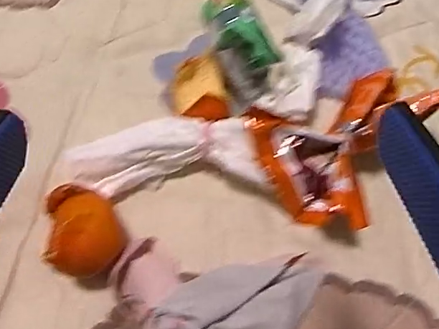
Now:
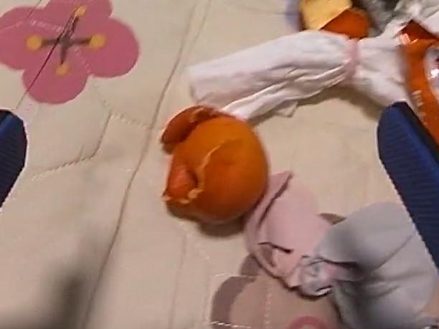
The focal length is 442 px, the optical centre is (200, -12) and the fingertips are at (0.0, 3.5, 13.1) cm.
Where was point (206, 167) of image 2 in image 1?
[59, 235]
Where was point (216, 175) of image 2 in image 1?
[68, 241]
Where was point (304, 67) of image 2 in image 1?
[160, 149]
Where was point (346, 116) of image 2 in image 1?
[210, 188]
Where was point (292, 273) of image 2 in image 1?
[145, 322]
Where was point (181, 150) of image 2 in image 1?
[55, 220]
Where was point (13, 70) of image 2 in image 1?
out of view
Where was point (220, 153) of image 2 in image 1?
[73, 224]
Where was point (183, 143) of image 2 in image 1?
[56, 215]
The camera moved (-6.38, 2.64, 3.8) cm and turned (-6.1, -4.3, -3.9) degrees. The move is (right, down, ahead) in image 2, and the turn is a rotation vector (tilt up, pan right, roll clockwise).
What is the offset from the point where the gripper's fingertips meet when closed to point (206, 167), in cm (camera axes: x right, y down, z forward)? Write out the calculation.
Match in image 1: (59, 235)
Lens distortion: too large to triangulate
Depth by eye ≈ 16.5 cm
Right of the camera ≈ 0.2 cm
Down from the camera ≈ 7.1 cm
Offset = (right, down, depth) - fingertips = (0.2, 7.1, 16.5) - (0.0, 3.5, 13.1) = (0.2, 3.6, 3.4) cm
Would the fingertips close on that exact spot? no
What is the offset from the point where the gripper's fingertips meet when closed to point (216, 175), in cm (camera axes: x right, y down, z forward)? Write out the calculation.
Match in image 1: (68, 241)
Lens distortion: too large to triangulate
Depth by eye ≈ 16.5 cm
Right of the camera ≈ 0.7 cm
Down from the camera ≈ 7.5 cm
Offset = (right, down, depth) - fingertips = (0.7, 7.5, 16.5) - (0.0, 3.5, 13.1) = (0.7, 4.0, 3.4) cm
Would the fingertips close on that exact spot? no
